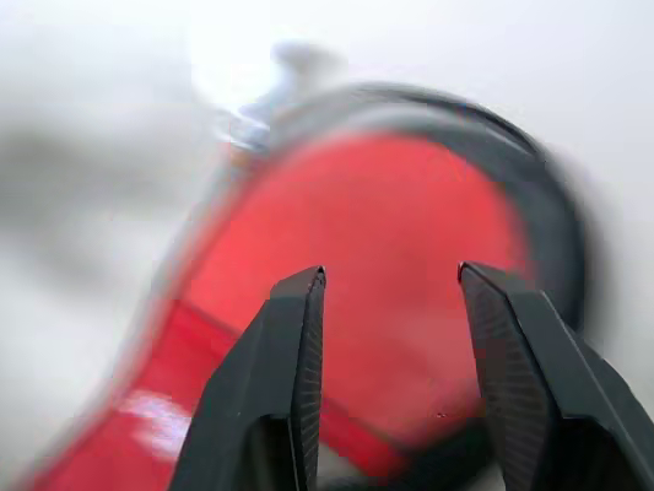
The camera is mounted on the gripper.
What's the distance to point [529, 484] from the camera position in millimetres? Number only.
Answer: 66
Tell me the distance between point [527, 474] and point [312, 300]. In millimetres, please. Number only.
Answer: 41
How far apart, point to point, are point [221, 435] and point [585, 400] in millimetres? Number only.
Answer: 46
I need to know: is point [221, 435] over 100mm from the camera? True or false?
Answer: False
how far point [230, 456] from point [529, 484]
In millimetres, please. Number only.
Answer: 41
